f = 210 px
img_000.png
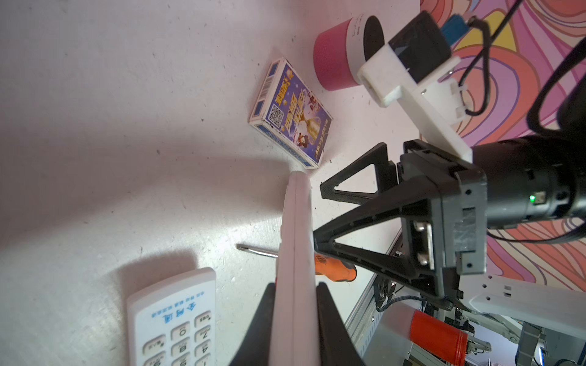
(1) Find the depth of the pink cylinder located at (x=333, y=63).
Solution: About 21.6 cm.
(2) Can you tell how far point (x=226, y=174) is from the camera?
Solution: That's 16.5 cm.
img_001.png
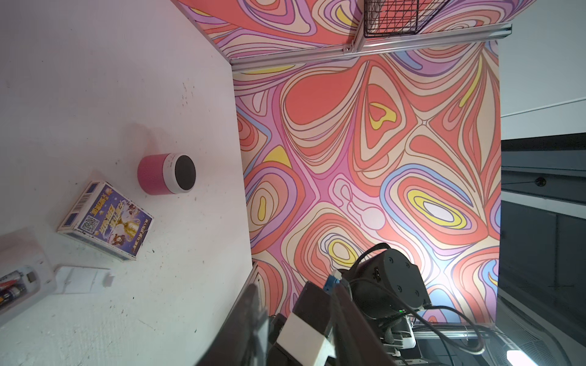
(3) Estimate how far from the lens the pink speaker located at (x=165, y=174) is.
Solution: It's about 30.1 cm away.
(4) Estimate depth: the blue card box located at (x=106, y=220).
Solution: I'd say 23.7 cm.
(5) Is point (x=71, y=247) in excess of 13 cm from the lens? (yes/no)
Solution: Yes.
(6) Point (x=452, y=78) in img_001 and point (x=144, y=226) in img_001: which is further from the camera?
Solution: point (x=452, y=78) in img_001
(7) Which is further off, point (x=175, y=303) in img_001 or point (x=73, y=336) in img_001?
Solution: Point (x=175, y=303) in img_001 is the more distant one.
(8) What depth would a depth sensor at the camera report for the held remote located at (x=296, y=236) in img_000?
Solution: I'd say 10.7 cm.
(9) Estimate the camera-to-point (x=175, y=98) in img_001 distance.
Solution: Around 40.5 cm.
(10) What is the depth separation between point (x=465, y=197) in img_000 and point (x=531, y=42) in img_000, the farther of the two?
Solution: Point (x=531, y=42) in img_000 sits 32.3 cm further back.
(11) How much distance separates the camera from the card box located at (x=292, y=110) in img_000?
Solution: Depth: 18.7 cm.
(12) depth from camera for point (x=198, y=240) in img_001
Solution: About 44.7 cm from the camera.
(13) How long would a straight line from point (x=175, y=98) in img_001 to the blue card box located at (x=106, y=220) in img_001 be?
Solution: Around 25.8 cm.
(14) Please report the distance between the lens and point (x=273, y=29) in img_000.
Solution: It's 18.5 cm away.
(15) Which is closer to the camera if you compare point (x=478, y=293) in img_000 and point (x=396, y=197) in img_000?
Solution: Point (x=396, y=197) in img_000 is closer to the camera.
